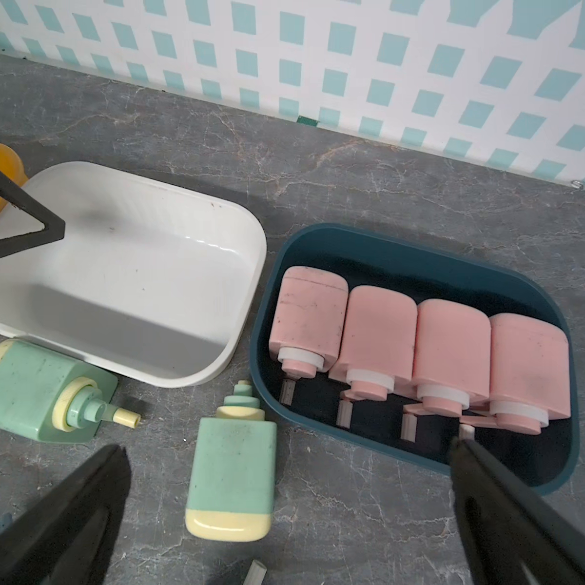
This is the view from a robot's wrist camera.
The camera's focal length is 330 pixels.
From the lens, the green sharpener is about 8.3 inches away.
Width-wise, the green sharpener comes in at 2.1 inches.
